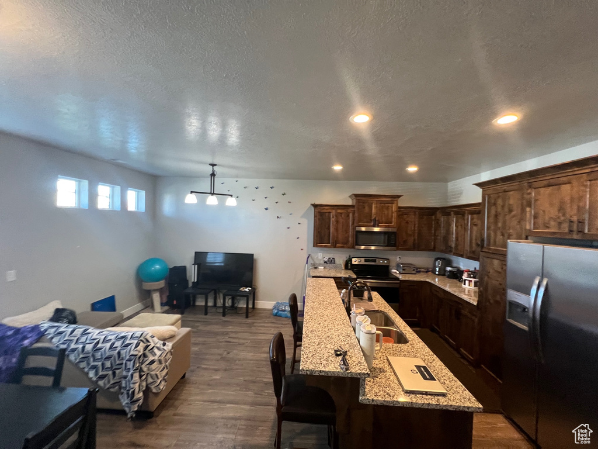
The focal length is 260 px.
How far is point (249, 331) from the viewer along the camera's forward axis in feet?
14.0

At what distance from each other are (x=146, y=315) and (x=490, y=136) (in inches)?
181

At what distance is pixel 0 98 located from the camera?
1.88m

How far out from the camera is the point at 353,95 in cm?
165

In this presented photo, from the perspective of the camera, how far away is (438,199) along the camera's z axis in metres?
5.18

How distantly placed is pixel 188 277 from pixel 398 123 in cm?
501

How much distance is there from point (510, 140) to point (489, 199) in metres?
0.70

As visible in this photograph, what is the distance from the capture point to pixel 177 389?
277 centimetres

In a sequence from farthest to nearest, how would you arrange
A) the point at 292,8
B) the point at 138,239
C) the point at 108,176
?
the point at 138,239, the point at 108,176, the point at 292,8

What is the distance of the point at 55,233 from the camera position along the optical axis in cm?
338

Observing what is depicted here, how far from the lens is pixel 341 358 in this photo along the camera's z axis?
147 cm

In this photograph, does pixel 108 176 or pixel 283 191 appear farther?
pixel 283 191

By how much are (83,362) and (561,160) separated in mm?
5106

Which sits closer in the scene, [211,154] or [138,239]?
[211,154]

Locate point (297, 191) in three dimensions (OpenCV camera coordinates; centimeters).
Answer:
(-3, -69, 532)

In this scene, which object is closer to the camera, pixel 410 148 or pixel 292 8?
pixel 292 8

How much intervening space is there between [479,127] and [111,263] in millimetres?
5361

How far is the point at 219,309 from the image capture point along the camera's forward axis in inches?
208

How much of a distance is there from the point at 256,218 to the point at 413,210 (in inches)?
123

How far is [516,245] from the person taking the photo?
2268mm

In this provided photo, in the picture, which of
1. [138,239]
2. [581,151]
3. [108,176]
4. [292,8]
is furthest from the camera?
[138,239]

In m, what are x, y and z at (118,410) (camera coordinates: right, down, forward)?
(-1.73, 1.78, 2.45)

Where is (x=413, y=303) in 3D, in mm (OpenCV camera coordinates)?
(2002, 1380, 4465)
